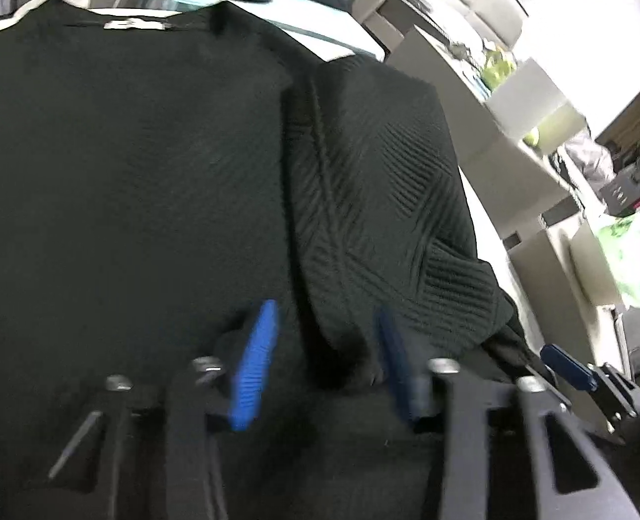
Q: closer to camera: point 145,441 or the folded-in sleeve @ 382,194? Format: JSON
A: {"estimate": "point 145,441"}
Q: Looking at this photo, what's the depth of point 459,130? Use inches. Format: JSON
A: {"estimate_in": 16.7}
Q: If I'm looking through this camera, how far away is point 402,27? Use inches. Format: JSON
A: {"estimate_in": 61.8}
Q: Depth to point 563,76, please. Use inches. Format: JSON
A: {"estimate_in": 86.9}
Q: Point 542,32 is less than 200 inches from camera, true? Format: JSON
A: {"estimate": true}
